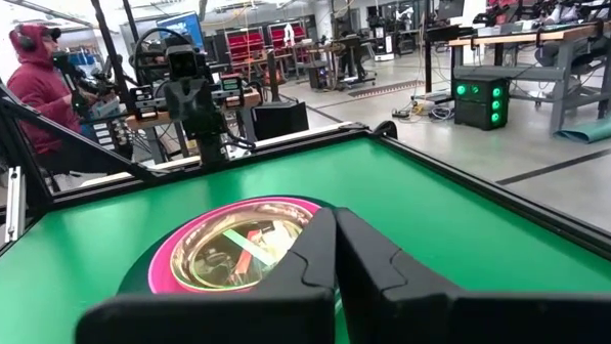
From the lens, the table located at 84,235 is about 54.0 centimeters away.
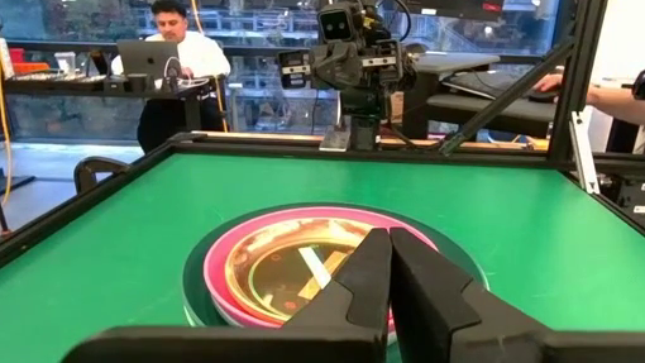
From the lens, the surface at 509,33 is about 290.4 centimeters away.
